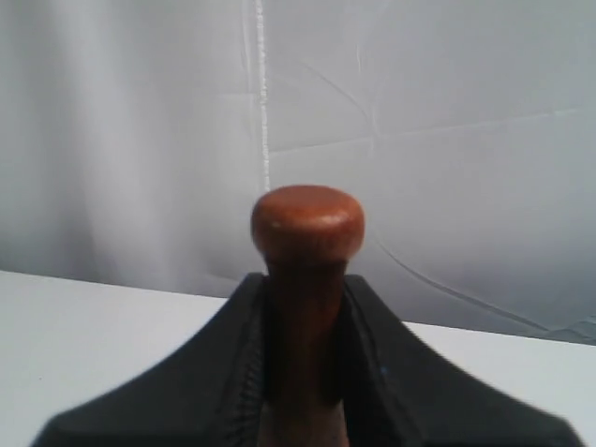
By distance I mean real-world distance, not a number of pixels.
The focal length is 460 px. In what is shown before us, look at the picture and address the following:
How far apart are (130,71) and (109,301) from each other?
0.264 meters

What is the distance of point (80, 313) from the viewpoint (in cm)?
46.9

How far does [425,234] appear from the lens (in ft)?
1.661

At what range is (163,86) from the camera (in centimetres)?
53.5

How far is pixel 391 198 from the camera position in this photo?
50.6cm

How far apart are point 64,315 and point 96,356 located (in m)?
0.096

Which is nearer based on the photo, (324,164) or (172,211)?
(324,164)

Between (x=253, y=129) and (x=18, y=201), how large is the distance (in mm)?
406

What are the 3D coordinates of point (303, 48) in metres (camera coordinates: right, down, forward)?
(0.005, -0.182, 0.473)

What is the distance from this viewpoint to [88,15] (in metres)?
0.524

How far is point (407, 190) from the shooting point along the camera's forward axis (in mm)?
496

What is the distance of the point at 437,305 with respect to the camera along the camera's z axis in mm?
534

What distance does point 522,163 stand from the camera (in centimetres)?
44.4

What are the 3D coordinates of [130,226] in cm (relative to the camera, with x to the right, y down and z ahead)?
(-23.0, 0.4, 63.8)

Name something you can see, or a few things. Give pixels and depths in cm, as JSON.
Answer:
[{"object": "grey cloth backdrop", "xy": [421, 139], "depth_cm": 47.0}, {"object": "dark reddish-brown pestle", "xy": [307, 280], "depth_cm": 10.0}]

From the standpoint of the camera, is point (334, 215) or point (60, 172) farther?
point (60, 172)

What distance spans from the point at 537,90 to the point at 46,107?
0.572 m

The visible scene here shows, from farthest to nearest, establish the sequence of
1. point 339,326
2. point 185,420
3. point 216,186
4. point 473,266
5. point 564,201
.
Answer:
point 216,186, point 473,266, point 564,201, point 339,326, point 185,420
